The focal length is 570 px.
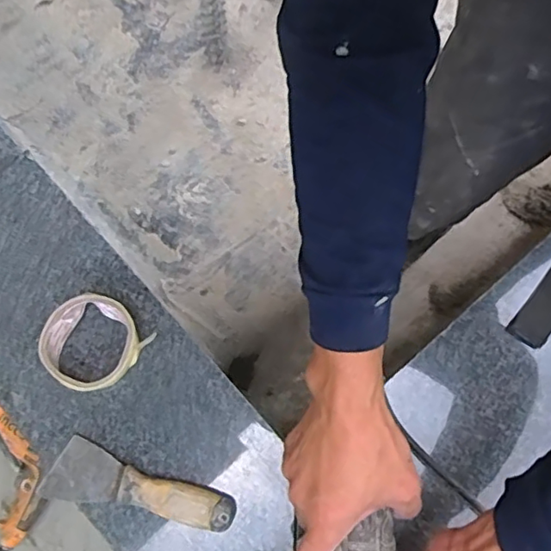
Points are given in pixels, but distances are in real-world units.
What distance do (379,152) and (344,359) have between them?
0.14 metres

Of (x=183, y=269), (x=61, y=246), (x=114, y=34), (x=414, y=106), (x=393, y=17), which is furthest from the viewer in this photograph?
(x=114, y=34)

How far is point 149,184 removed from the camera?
121.8 centimetres

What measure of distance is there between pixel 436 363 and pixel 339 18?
1.016ft

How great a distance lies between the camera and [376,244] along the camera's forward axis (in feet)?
1.22

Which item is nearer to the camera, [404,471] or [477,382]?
[404,471]

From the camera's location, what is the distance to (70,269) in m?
0.55

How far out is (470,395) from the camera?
0.51m

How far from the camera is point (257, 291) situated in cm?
113.8

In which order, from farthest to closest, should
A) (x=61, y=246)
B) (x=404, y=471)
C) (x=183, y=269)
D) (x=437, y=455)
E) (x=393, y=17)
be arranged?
(x=183, y=269) > (x=61, y=246) > (x=437, y=455) > (x=404, y=471) > (x=393, y=17)

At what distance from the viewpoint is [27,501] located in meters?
0.85

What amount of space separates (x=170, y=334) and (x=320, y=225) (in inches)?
8.63

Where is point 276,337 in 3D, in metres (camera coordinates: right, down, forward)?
(0.002, 0.122, 1.114)

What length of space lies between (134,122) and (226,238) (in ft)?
1.11

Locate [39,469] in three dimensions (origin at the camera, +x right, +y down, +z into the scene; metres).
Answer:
(-0.362, 0.298, 0.845)

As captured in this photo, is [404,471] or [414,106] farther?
[404,471]

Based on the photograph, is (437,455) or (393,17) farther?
(437,455)

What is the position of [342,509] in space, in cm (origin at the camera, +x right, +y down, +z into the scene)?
(4.8, 16.7, 39.9)

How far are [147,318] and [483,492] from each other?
0.34 meters

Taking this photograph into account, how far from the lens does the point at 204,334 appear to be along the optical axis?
112.2 centimetres

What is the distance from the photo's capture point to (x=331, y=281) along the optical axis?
375mm

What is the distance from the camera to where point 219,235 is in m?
1.18

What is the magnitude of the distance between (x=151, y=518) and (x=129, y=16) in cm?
117.8
